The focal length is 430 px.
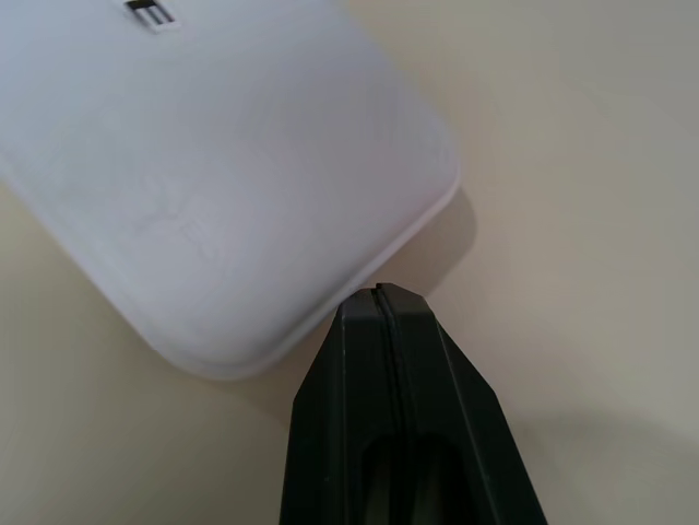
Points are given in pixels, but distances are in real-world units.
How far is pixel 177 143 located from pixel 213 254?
0.025 meters

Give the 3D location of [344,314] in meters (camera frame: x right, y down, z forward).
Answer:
(0.000, 0.009, 0.075)

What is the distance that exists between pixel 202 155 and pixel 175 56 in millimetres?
27

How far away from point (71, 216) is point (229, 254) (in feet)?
0.103

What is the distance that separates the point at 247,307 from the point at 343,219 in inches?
1.06

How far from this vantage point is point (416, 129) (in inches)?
4.10

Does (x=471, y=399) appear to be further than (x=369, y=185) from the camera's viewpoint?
No

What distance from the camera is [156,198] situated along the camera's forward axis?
8.3cm

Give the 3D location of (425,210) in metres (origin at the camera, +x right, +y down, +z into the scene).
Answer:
(0.019, -0.012, 0.101)

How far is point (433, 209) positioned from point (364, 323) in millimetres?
42

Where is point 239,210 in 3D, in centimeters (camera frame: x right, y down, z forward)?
(-2.1, -1.0, 8.5)

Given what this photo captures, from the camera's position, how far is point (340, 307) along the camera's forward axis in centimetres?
7.2

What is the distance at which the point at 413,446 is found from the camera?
0.057 metres

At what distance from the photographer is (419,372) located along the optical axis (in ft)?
0.206

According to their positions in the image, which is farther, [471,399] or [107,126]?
[107,126]

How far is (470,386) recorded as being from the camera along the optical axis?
0.208ft

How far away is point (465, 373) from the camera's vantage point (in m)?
0.065

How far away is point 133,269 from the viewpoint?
8.0cm

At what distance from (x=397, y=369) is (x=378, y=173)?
0.048 metres

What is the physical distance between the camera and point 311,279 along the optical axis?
3.35 inches
